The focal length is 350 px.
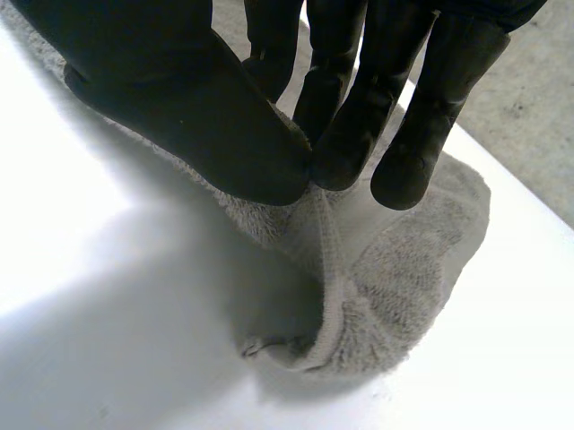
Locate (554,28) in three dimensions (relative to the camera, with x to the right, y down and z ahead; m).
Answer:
(0.385, -0.262, 0.499)

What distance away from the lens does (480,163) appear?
0.534m

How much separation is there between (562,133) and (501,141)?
78 millimetres

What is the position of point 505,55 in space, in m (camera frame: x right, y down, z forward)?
(0.343, -0.242, 0.541)

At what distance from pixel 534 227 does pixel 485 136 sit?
186 millimetres

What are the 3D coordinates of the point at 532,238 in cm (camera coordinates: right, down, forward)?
(31.5, 3.4, 44.3)

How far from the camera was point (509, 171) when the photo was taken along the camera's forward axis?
0.573 m

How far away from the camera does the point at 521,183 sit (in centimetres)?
55.9

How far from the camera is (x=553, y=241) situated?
1.532ft

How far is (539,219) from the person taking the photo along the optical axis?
497 mm

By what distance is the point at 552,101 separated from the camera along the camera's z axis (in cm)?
52.0

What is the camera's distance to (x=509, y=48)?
53.6cm

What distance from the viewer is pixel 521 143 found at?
557 millimetres

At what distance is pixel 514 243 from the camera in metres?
0.413
